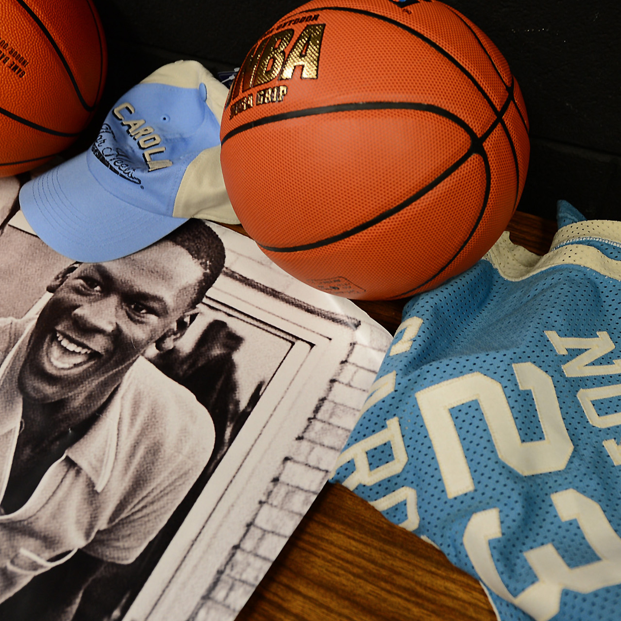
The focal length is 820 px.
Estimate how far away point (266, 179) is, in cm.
57.4
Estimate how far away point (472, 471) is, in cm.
55.3
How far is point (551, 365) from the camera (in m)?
0.593
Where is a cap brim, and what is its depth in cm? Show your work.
Position in the image: (88, 216)
Opposite edges: (20, 192), (160, 238)
Span in pixels = sqrt((160 - 20)^2 + (238 - 192)^2) = 147 px
Real span: about 12.8 cm
Distance = focal length * real span / span in pixels = 820 * 12.8 / 147 = 71.4 cm
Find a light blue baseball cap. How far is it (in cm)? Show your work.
Position in the image: (138, 171)
Opposite edges: (53, 247), (226, 92)
Span in pixels = sqrt((226 - 53)^2 + (247 - 92)^2) = 232 px
Real span: about 20.6 cm
Distance = focal length * real span / span in pixels = 820 * 20.6 / 232 = 72.8 cm
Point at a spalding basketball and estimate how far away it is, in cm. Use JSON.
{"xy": [374, 142], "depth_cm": 54.1}
